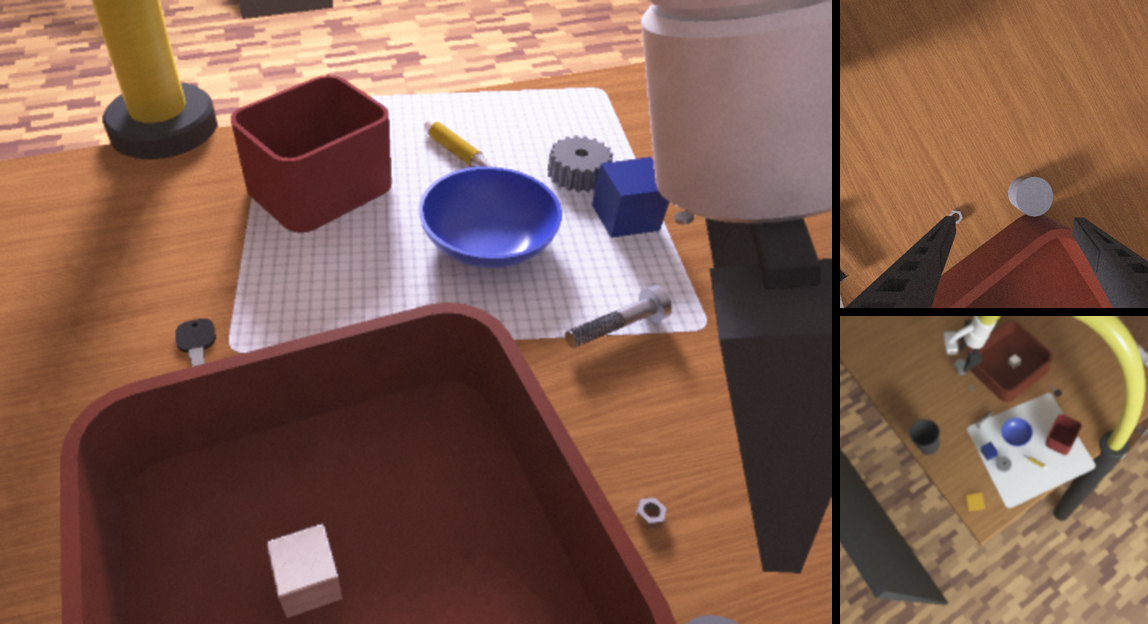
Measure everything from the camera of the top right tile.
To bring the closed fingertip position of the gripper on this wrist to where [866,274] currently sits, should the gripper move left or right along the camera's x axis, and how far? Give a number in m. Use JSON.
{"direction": "left", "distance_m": 0.136}

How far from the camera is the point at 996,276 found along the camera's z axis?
5.83 inches

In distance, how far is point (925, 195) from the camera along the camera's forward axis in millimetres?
204

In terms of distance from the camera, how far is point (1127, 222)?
239mm

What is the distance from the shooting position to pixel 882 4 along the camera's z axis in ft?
0.703

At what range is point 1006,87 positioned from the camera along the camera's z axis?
229mm

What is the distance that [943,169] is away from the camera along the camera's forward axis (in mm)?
209

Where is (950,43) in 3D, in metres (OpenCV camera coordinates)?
(-0.051, -0.129, 0.222)

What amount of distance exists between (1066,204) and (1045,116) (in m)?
0.110

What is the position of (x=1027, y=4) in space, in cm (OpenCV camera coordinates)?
(4.3, -19.1, 24.3)

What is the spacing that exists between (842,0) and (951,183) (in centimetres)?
22.9

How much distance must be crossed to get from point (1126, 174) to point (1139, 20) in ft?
0.728

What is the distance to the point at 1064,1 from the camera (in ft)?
0.827

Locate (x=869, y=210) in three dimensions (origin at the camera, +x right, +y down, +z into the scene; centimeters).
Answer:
(-12.5, 5.7, 19.4)

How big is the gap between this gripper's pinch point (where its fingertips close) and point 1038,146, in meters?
0.137

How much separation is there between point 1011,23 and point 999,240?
25.4 cm

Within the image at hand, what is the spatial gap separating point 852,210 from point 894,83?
0.138 meters

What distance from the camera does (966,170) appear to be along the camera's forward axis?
213 mm

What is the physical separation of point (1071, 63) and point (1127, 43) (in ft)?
0.310

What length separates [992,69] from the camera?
0.748 feet
